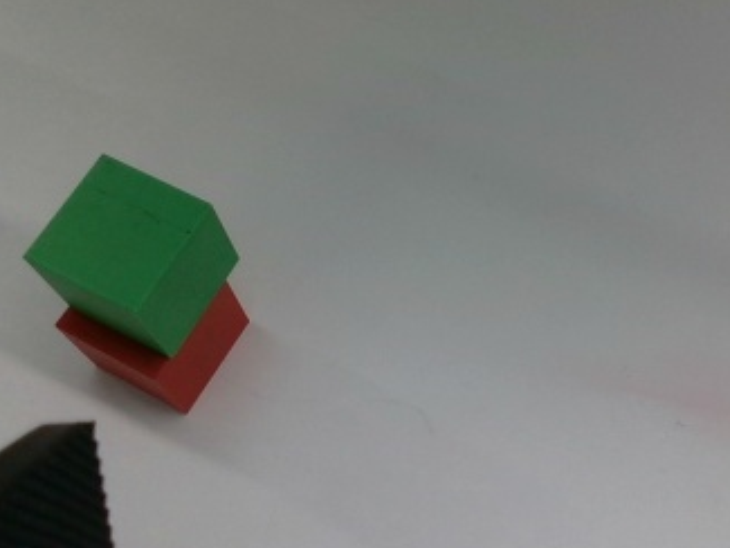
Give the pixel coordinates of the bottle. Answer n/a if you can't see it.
n/a
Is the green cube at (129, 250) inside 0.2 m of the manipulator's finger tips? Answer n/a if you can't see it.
No.
